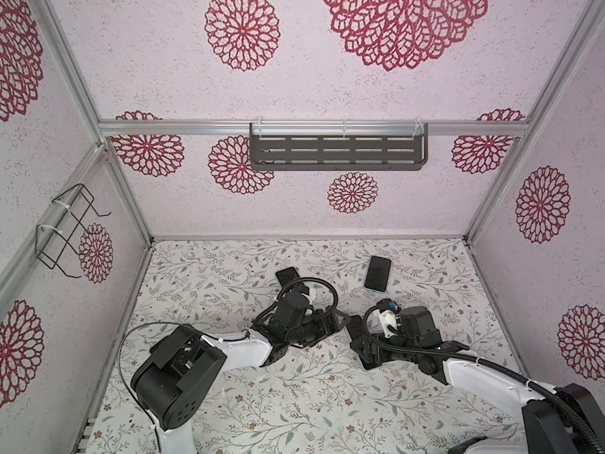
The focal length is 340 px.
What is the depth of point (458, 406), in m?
0.865
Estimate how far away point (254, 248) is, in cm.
121.1
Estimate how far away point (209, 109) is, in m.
0.922
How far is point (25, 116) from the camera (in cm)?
70.5
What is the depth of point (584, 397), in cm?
45.5
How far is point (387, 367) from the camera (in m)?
0.931
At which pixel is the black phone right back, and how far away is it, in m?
(377, 277), 1.142 m
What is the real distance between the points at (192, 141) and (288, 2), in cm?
42.9
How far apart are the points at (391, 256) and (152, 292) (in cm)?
80.4
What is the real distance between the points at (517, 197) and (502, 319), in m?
0.380
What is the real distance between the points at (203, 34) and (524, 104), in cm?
84.0
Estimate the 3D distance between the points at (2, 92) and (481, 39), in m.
1.023
